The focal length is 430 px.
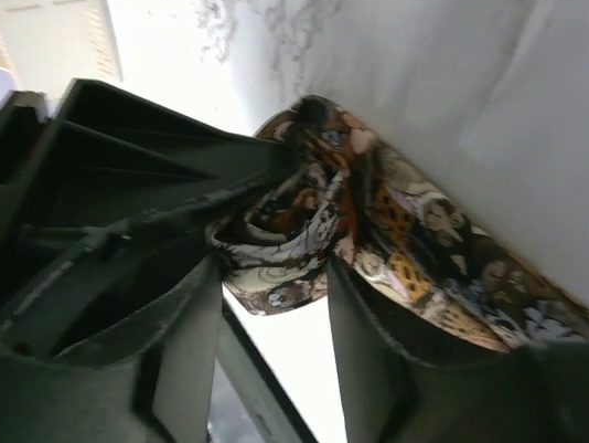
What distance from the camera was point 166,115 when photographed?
0.148m

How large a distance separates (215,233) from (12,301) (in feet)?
0.227

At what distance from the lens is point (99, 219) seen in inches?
4.80

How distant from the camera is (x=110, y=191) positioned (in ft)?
0.425

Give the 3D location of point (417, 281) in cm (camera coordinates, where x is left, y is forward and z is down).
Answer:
(-3.9, 14.0, 1.9)

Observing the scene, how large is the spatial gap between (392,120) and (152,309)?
0.295 ft

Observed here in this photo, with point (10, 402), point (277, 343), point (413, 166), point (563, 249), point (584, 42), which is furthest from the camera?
point (277, 343)

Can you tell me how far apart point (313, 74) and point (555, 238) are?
0.097m

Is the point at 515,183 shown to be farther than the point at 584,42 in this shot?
Yes

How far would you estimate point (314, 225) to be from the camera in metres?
0.144

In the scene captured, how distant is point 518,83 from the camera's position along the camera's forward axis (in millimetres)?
98

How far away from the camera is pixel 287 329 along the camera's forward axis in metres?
0.287

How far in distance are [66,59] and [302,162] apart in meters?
0.318

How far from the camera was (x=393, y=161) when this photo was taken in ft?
0.451

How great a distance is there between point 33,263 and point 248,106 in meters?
0.134

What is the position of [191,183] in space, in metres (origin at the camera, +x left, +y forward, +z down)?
(0.033, 0.138, -0.012)

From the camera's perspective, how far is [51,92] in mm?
378

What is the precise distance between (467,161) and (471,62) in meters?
0.026

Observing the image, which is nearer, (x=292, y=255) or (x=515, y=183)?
(x=515, y=183)

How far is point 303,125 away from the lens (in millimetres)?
163

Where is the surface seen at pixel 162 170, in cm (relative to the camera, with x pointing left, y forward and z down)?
(4.3, 13.8, -1.6)

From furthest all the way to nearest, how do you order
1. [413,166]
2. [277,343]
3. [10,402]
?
[277,343] → [413,166] → [10,402]

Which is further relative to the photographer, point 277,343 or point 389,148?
point 277,343
